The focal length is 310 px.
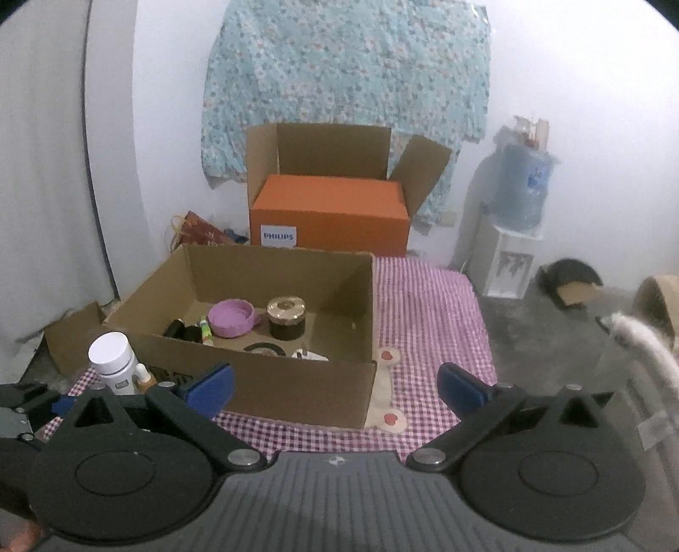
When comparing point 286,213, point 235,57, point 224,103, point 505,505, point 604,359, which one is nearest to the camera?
point 505,505

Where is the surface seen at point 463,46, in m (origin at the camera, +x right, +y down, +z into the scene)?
(0.579, -1.121, 1.048)

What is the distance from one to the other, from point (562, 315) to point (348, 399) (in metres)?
1.578

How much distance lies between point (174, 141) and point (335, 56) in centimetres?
80.3

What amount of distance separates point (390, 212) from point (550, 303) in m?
1.234

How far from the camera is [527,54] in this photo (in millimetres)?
1012

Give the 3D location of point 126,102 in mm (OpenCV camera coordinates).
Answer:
(-737, -658, 779)

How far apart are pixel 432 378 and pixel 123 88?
125.3 cm

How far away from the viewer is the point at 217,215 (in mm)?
1615

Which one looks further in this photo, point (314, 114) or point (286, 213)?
point (314, 114)

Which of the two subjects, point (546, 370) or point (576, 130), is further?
point (576, 130)

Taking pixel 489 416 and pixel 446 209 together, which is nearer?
pixel 489 416

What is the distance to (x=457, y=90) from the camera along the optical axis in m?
1.176

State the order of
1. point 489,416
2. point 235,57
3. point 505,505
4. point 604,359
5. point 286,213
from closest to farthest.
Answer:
point 505,505 → point 489,416 → point 604,359 → point 286,213 → point 235,57

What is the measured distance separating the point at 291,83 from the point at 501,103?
3.294 feet

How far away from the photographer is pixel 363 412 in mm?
313

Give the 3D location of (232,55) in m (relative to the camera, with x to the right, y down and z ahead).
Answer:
(-0.500, -1.121, 1.150)

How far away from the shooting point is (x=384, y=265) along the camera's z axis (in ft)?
2.126

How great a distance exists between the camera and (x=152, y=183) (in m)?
1.029

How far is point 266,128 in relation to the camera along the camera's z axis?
0.867 meters

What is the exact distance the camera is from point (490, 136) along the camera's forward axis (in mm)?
1274

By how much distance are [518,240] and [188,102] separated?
1.636 meters

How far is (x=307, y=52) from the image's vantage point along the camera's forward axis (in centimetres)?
114.3
